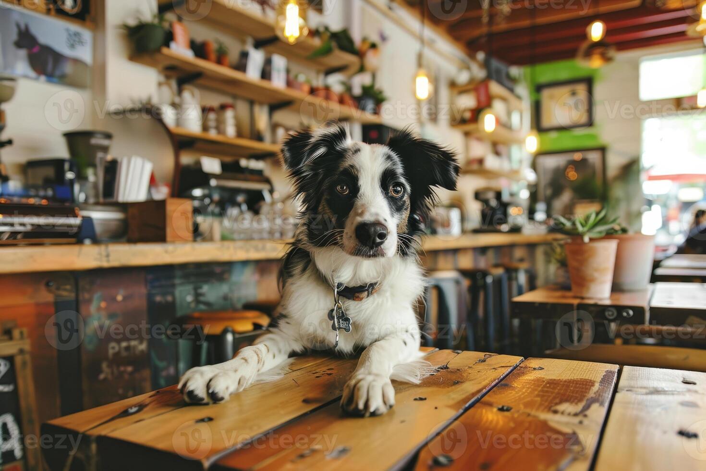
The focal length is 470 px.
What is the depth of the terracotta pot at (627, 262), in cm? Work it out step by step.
Endpoints: (630, 233), (630, 291)
Real size ≈ 25.8 cm
Size in pixels = 291 − 233 = 58 px
Distance from the camera = focal length × real size ÷ size in pixels = 470 × 25.8 ÷ 58 = 209.1 cm
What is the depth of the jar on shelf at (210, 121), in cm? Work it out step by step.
Endpoints: (209, 105), (210, 134)
Real size ≈ 20.2 cm
Size in pixels = √((210 − 209)² + (134 − 105)²) = 29 px
Distance from the camera = focal length × real size ÷ size in pixels = 470 × 20.2 ÷ 29 = 327.4 cm
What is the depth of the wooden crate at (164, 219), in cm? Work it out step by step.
Endpoints: (127, 220), (193, 219)
Real size ≈ 27.6 cm
Size in pixels = √((193 − 127)² + (220 − 219)²) = 66 px
Distance from the camera = focal length × real size ÷ size in pixels = 470 × 27.6 ÷ 66 = 196.5 cm
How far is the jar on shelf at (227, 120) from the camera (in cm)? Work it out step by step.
Endpoints: (226, 103), (228, 137)
Real size ≈ 25.0 cm
Size in pixels = √((228 − 226)² + (137 − 103)²) = 34 px
Distance from the camera = focal length × real size ÷ size in pixels = 470 × 25.0 ÷ 34 = 345.6 cm
